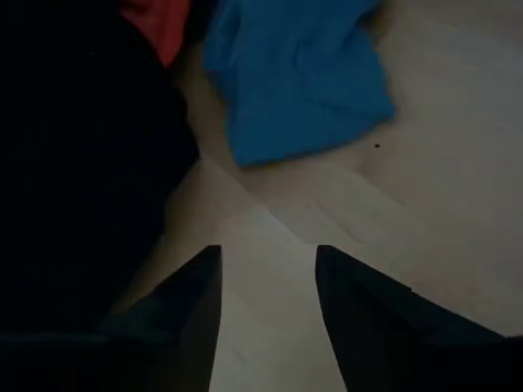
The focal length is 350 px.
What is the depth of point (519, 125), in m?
0.150
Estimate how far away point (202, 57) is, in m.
0.235
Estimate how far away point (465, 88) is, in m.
0.164
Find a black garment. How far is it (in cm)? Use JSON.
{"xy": [41, 151], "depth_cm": 16.5}
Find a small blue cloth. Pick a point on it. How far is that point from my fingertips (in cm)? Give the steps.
Where the fingertips would meet: pixel (270, 257), depth ≈ 10.9 cm
Small blue cloth: pixel (291, 64), depth ≈ 17.3 cm
Ahead = object depth - fingertip depth = 17.3 - 10.9 = 6.4 cm
Right of the fingertips ≈ 1.7 cm
Down from the fingertips ≈ -8.4 cm
Straight-line distance = √(ahead² + right² + down²) = √(6.4² + 1.7² + (-8.4)²) = 10.7 cm
